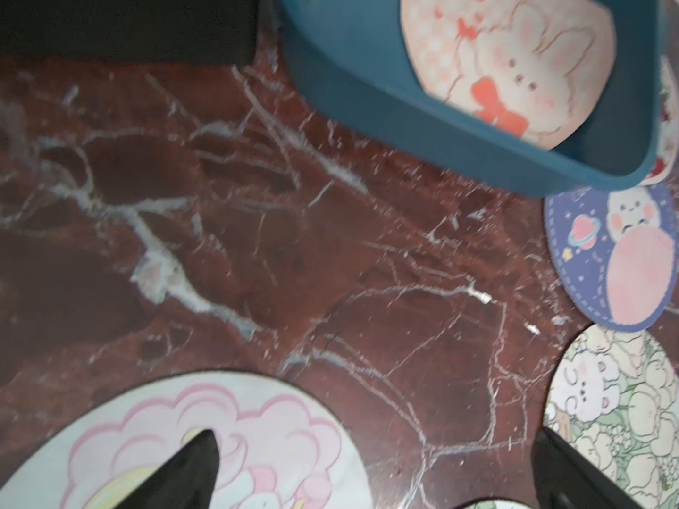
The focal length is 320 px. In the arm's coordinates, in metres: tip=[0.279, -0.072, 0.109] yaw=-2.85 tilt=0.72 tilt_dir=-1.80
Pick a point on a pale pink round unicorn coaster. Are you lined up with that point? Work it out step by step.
Pale pink round unicorn coaster: pixel (289, 446)
Spot straight below the gripper: (307, 377)
Gap right in the image ≈ -0.009 m
Gap up in the image ≈ -0.033 m
Image right, in the arm's axes = (cos(yaw), sin(yaw)) = (cos(-2.85), sin(-2.85)) = (-0.958, -0.287)
Image up, in the arm's axes = (-sin(yaw), cos(yaw)) = (0.287, -0.958)
Move = gap right * image right + gap up * image up = -0.009 * (-0.958, -0.287) + (-0.033) * (0.287, -0.958) = (-0.001, 0.034) m
Target = tip + move = (0.279, -0.072) + (-0.001, 0.034) = (0.278, -0.038) m
Distance to move = sqrt((-0.001)^2 + 0.034^2) = 0.034 m
Lined up (within 0.02 m)? 0.034 >= 0.02, so no
